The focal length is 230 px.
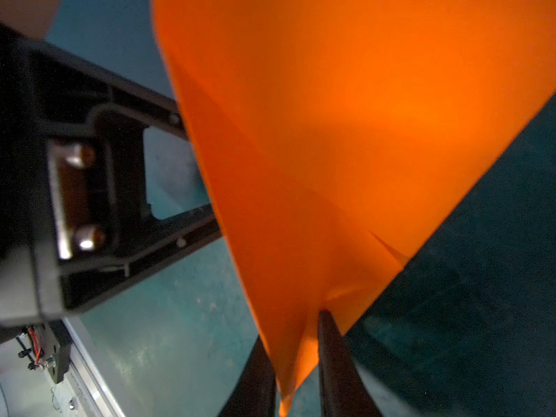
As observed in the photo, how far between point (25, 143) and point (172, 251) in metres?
0.043

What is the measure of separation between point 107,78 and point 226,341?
0.130 meters

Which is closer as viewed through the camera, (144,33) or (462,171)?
(462,171)

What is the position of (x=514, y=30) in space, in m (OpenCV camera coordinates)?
(0.058, -0.041, 0.050)

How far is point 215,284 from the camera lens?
13.7 cm

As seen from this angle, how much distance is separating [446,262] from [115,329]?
25.7 cm

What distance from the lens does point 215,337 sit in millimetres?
145

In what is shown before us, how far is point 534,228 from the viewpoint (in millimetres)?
60

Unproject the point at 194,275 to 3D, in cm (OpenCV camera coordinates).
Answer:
(-5.0, 3.7, 14.7)

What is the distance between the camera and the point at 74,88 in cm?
6.2

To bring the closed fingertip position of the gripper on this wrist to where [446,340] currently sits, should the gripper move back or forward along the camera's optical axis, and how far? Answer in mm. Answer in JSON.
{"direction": "back", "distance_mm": 20}

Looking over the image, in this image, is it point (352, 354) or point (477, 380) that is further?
point (352, 354)

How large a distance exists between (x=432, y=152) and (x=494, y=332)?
0.182 ft

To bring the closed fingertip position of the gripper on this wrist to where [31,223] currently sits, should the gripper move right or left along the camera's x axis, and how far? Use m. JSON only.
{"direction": "left", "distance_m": 0.065}

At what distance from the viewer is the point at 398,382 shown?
0.291 ft

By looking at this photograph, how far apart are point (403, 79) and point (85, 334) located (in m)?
0.343

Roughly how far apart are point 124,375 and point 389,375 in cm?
23.4

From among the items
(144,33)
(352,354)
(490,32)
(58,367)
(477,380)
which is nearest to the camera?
(490,32)

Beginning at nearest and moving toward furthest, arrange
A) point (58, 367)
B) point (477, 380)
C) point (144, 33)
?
point (477, 380), point (144, 33), point (58, 367)

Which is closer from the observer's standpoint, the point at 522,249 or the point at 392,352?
the point at 522,249

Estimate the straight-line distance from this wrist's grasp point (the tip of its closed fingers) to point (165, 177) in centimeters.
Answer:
10.9

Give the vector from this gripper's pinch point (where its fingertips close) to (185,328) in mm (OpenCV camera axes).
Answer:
(-65, 28, 63)

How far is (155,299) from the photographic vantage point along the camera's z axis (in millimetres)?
175

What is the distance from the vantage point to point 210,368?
6.00 inches

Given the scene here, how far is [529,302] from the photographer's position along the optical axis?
0.063 m

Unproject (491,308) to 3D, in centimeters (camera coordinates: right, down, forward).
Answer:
(6.6, 2.9, 6.9)

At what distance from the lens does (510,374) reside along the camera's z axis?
0.069 meters
